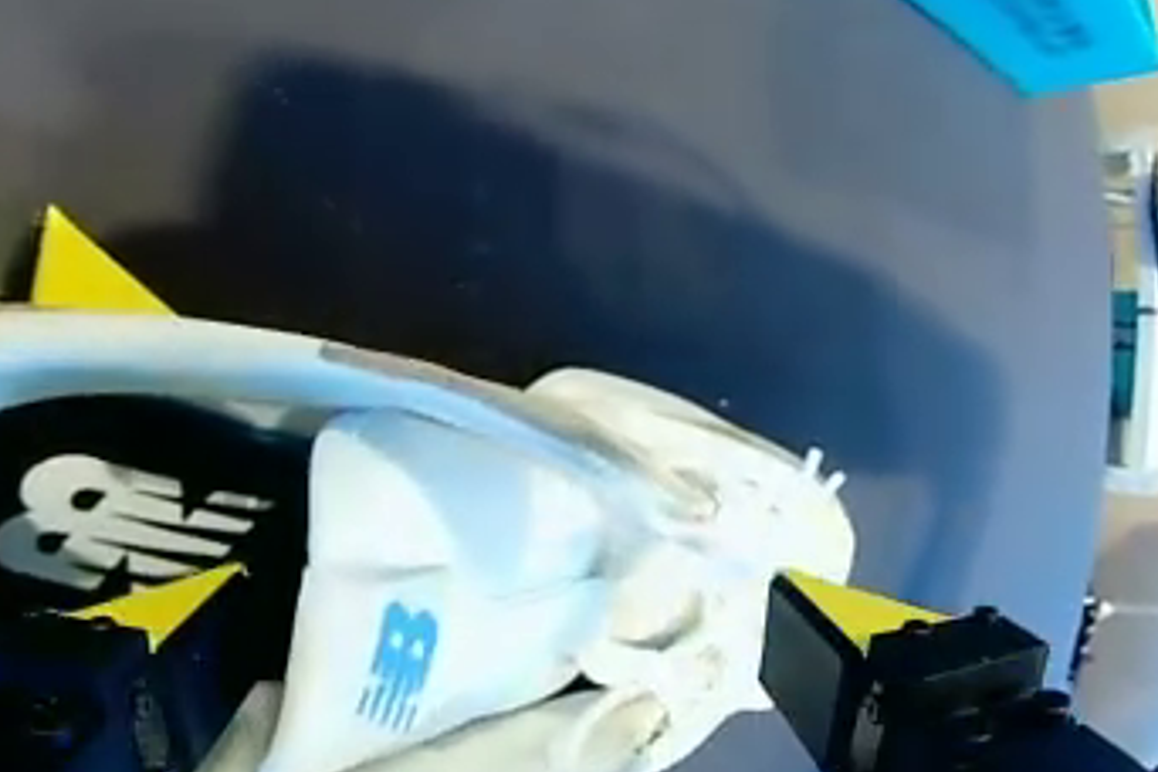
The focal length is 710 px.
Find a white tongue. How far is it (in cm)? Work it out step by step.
Position in the image: (408, 489)
Opposite edges: (447, 567), (468, 436)
Size in pixels = √((468 − 447)² + (567 − 436)²) = 133 px
Actual size ≈ 2.2 cm
Depth = focal length × actual size ÷ size in pixels = 710 × 2.2 ÷ 133 = 11.7 cm
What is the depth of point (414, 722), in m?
0.11
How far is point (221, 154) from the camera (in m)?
0.18
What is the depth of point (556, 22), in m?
0.23
